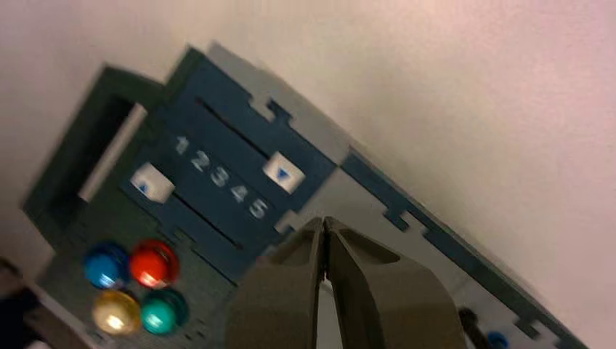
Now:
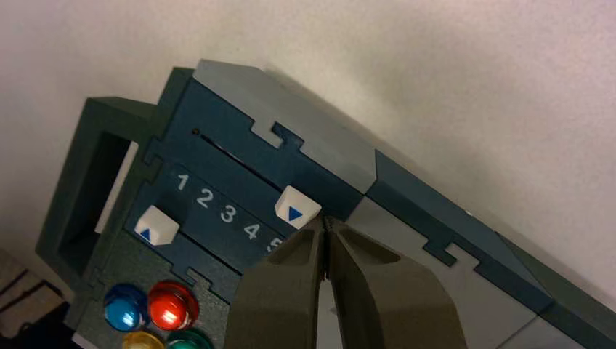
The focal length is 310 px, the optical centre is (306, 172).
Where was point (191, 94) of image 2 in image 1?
[200, 70]
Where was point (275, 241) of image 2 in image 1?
[258, 201]
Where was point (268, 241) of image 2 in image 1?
[251, 202]
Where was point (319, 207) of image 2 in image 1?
[301, 173]
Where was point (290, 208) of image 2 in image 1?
[280, 169]
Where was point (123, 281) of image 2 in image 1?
[107, 238]
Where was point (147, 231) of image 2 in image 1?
[144, 186]
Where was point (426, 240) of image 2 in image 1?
[385, 207]
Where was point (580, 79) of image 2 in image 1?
[510, 103]
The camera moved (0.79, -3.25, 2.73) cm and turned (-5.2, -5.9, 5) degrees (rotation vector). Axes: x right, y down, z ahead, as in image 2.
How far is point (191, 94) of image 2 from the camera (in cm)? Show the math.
In image 1: (200, 70)
Lens distortion: small
Without the rotation = (200, 70) rotated by (5.2, 5.9, -5) degrees = (222, 50)
Disparity in y = 50 - 94 = -44 px
Pixels from centre = 50 - 172 = -122 px
Depth = (focal length * move down - pixels from centre * move ahead) / disparity = (310 * (-3.25) - (-122) * 2.73) / (-44) = (-1007.5 - (-333.06)) / (-44) = -674.44 / (-44) = 15.3 cm
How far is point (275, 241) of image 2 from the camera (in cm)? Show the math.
In image 1: (258, 201)
Lens distortion: small
Without the rotation = (258, 201) rotated by (5.2, 5.9, -5) degrees = (292, 175)
Disparity in y = 175 - 241 = -66 px
Pixels from centre = 175 - 172 = 3 px
Depth = (focal length * move down - pixels from centre * move ahead) / disparity = (310 * (-3.25) - 3 * 2.73) / (-66) = (-1007.5 - 8.19) / (-66) = -1015.69 / (-66) = 15.4 cm
